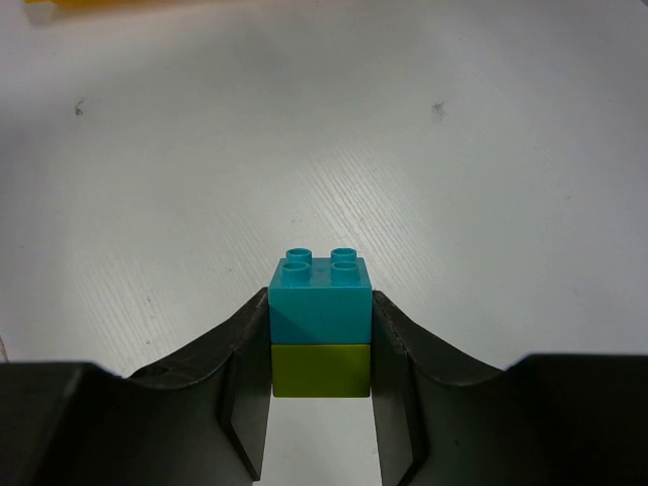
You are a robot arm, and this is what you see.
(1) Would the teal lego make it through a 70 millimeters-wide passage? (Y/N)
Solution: Y.
